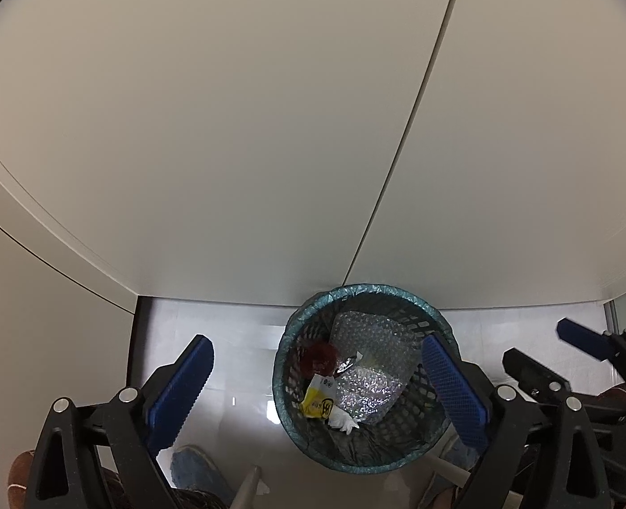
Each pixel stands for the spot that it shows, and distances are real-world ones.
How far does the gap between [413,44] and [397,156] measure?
83mm

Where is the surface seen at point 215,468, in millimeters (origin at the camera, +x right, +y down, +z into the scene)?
(-225, 480, 451)

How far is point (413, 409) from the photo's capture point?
0.394 metres

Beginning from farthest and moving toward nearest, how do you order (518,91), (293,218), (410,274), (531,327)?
(531,327), (410,274), (293,218), (518,91)

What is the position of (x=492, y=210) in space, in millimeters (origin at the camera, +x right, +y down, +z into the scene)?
(165, -43, 213)

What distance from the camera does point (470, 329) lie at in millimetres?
616

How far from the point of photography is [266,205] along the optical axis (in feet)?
0.759

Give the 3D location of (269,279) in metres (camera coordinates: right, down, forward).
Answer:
(-0.063, 0.036, 0.393)

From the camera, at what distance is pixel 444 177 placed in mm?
186

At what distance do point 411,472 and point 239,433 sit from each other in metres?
0.414

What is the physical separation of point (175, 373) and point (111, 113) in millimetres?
167

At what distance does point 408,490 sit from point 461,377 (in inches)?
25.88

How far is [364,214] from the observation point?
0.783ft

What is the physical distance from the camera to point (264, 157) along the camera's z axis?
0.590 ft

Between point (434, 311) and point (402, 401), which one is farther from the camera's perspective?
point (402, 401)

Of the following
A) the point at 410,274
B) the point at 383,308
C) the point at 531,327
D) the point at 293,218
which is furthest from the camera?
the point at 531,327

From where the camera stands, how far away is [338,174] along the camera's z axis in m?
0.194

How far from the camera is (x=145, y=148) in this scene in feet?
0.531

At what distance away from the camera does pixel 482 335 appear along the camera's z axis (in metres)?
0.608

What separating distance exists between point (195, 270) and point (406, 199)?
304 millimetres

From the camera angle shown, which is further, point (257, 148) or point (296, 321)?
point (296, 321)

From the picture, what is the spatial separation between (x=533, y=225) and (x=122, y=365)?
2.326ft

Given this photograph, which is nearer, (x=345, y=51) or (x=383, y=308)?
(x=345, y=51)
